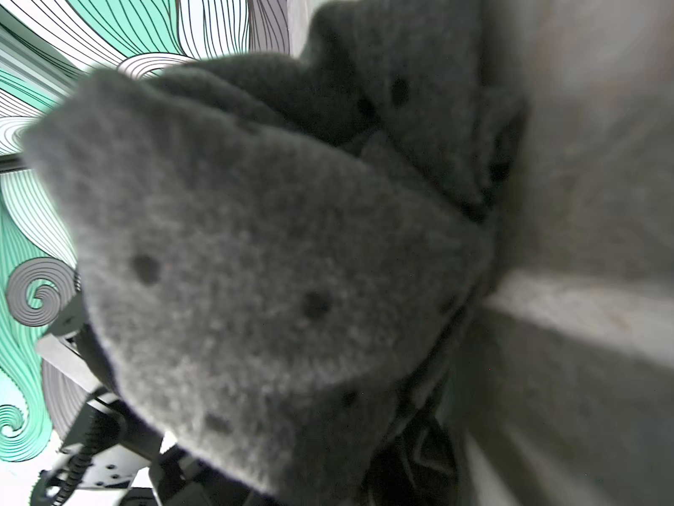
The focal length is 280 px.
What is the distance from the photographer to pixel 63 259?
25.26 inches

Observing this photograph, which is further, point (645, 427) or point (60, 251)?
point (60, 251)

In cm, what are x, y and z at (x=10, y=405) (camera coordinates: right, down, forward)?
(-72.6, 31.6, 59.8)

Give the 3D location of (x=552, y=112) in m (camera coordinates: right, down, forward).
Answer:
(0.031, -0.019, 0.043)

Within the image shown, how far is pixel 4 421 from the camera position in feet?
1.948

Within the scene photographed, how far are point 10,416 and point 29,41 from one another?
0.717 m

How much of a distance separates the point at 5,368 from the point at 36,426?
0.139 metres

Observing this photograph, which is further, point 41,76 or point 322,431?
point 41,76

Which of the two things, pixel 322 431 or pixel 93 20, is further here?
pixel 93 20

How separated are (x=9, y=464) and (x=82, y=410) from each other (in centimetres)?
75.3

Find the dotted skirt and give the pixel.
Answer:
[265,262]

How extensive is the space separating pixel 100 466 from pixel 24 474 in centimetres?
73.0

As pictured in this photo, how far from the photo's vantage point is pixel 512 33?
0.048 meters

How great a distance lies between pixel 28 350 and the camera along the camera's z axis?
24.13 inches

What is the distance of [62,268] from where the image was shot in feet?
2.099

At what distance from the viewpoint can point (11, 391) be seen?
0.599 metres

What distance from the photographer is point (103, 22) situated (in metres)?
0.373

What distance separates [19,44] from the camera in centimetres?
37.5
